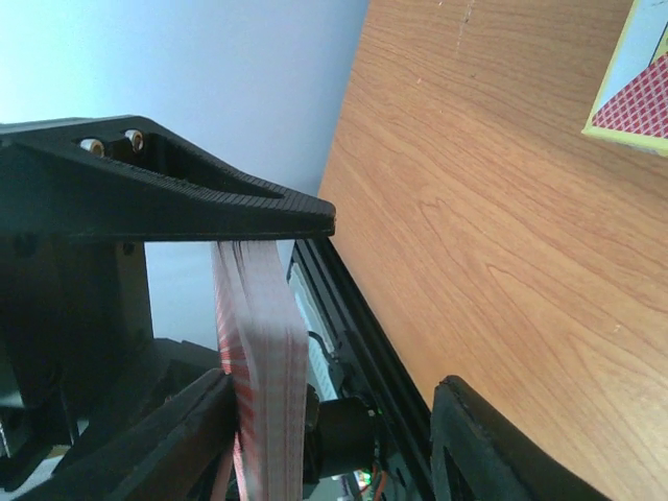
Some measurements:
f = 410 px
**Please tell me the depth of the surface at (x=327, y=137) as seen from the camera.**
The surface at (x=327, y=137) is at a depth of 52 centimetres.

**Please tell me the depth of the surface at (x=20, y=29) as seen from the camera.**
The surface at (x=20, y=29) is at a depth of 37 centimetres.

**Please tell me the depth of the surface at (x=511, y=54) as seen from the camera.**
The surface at (x=511, y=54) is at a depth of 24 centimetres.

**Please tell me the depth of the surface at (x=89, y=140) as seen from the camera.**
The surface at (x=89, y=140) is at a depth of 10 centimetres.

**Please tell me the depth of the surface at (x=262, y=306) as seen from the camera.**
The surface at (x=262, y=306) is at a depth of 8 centimetres.

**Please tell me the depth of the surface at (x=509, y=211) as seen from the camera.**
The surface at (x=509, y=211) is at a depth of 24 centimetres.

